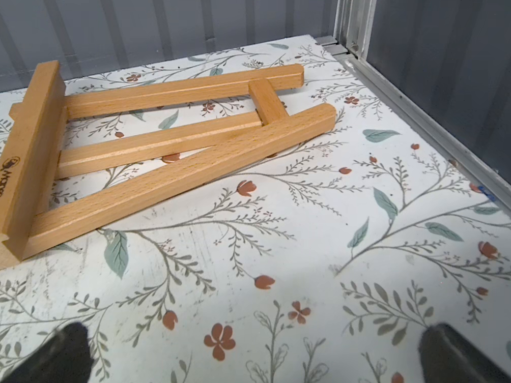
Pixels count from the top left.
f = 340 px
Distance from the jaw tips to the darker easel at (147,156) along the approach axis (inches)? 7.5in
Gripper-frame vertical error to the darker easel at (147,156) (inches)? down: 1.8in
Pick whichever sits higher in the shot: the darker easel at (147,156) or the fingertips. the darker easel at (147,156)
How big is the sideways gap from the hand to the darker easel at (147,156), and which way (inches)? left: 3.9in
